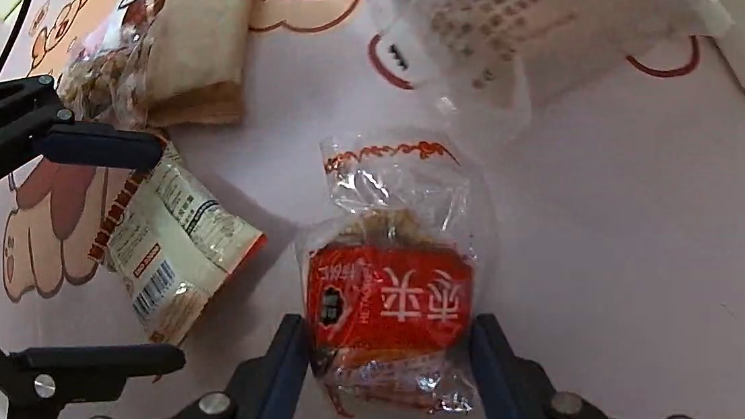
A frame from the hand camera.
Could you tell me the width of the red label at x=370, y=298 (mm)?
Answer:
about 27 mm
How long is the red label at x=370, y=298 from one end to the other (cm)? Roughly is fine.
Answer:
about 5 cm
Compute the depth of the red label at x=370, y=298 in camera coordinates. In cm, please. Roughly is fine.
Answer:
about 11 cm
